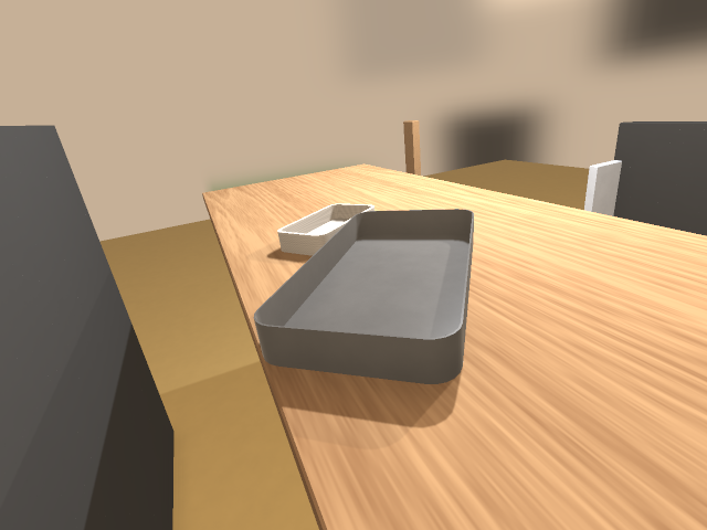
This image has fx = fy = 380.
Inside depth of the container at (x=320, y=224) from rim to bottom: 2.8 cm
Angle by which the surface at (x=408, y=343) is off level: 88°
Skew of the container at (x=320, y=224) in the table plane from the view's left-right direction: 59°
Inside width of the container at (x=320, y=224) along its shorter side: 8.8 cm
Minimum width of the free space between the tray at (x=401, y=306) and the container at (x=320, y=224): 0.8 cm
